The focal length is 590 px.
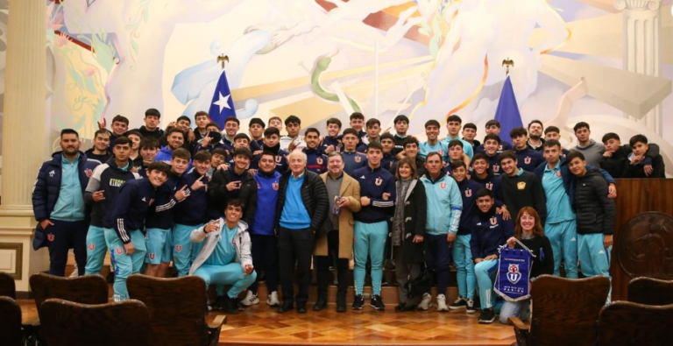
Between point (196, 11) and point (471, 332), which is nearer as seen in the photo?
point (471, 332)

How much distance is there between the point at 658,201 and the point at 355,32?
16.4 ft

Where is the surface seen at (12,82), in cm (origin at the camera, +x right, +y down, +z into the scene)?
(-339, -95, 617)

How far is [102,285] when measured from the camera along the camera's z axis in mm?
3318

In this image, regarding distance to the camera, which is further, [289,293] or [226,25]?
[226,25]

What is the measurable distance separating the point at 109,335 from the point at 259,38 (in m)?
6.99

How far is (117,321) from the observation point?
8.30 ft

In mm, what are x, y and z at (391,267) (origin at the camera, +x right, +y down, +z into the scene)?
(566, 978, 6090)

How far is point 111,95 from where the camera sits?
9172mm

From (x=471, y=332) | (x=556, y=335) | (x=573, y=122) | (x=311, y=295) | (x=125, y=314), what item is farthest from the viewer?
(x=573, y=122)

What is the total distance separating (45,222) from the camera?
5395 mm

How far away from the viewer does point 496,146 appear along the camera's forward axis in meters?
6.12

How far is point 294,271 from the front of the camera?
590 centimetres

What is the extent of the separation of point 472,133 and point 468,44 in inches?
94.6

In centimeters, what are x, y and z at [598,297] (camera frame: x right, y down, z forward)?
(156, 74, 351)

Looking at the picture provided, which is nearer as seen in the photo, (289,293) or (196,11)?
(289,293)

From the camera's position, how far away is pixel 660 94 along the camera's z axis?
27.7ft

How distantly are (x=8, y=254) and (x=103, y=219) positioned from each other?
1.83 m

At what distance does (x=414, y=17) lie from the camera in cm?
886

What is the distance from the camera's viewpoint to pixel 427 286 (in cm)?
562

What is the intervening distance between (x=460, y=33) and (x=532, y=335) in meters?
6.14

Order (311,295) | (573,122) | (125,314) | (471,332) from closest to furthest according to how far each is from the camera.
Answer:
(125,314) < (471,332) < (311,295) < (573,122)

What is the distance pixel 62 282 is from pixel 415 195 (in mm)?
3263
